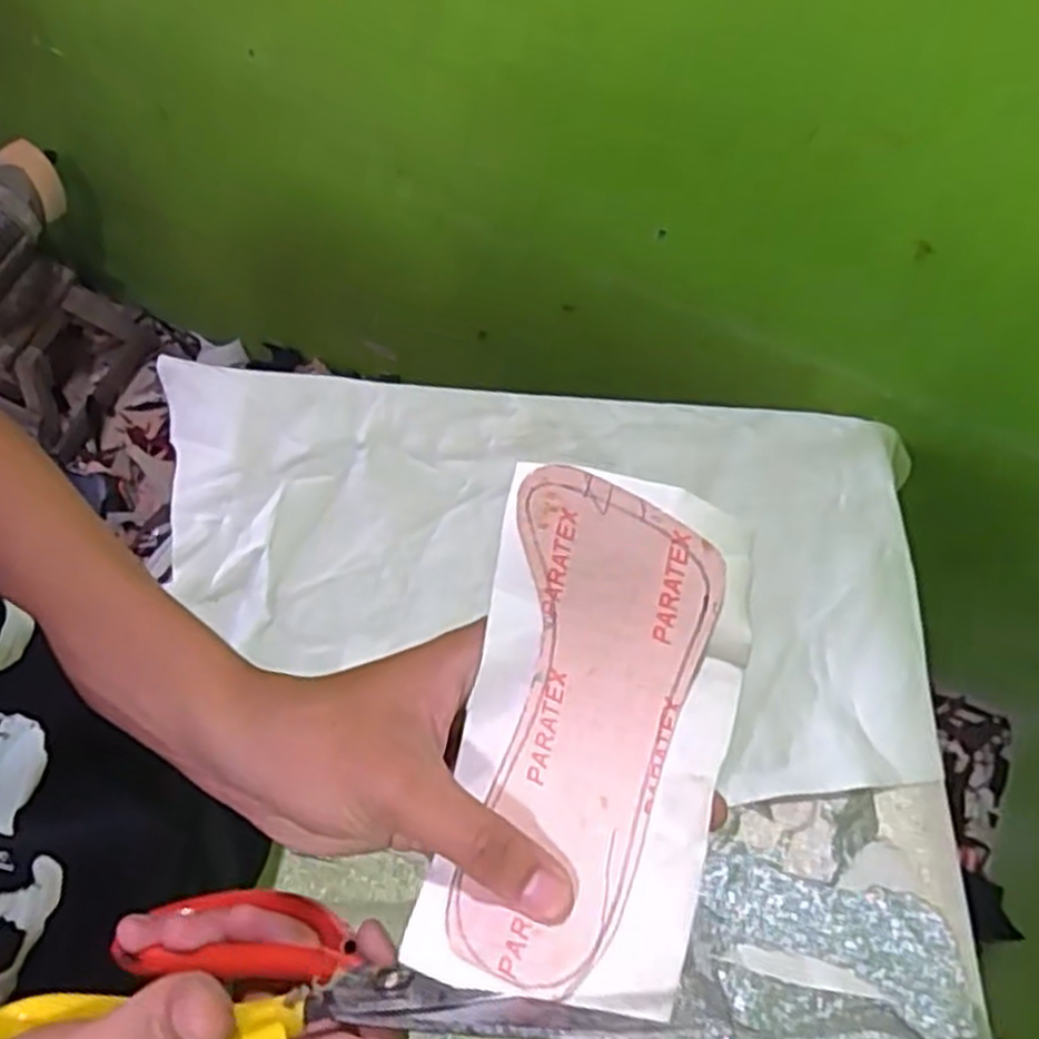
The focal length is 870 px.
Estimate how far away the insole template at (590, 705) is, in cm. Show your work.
Opposite edges: (628, 484), (543, 986)
Actual size ≈ 16.7 cm
Size in the image = sqrt((628 - 543)^2 + (986 - 484)^2) = 509 px
Depth = focal length * actual size / size in the image = 870 * 16.7 / 509 = 28.5 cm
